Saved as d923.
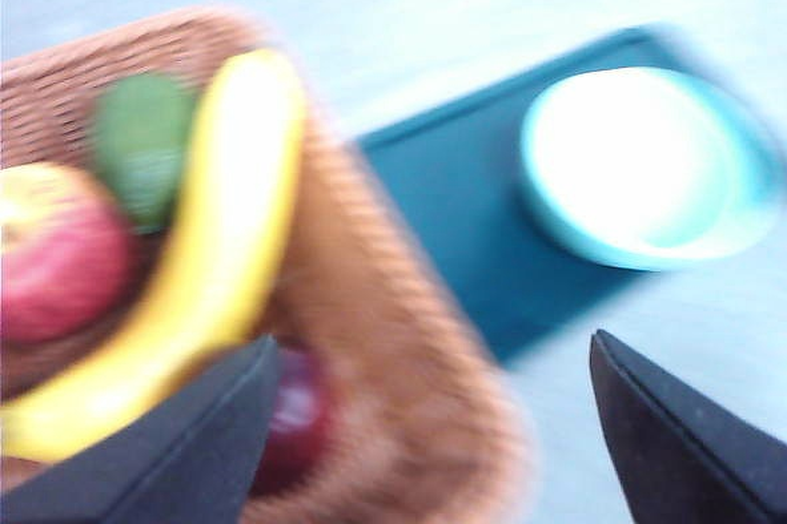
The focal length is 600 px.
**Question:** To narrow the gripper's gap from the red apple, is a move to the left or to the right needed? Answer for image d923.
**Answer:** left

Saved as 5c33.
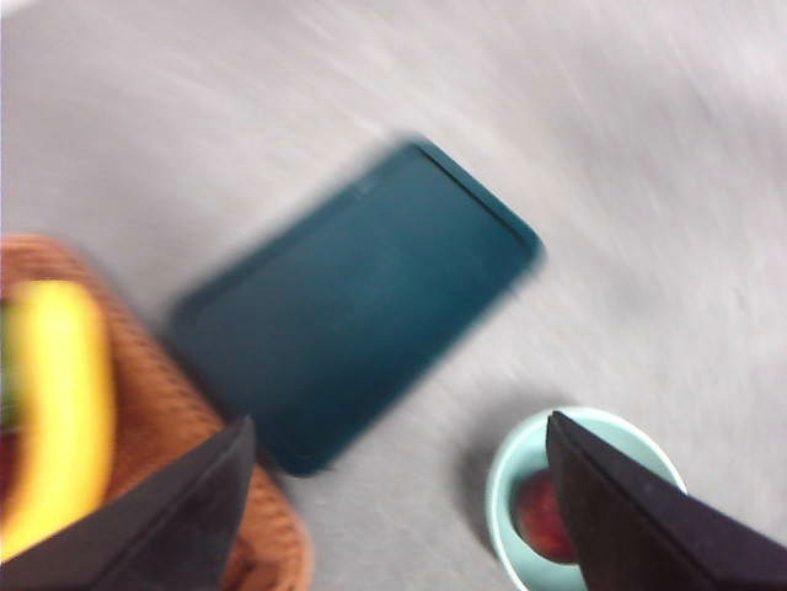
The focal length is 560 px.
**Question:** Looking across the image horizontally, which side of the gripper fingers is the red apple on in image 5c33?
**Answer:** right

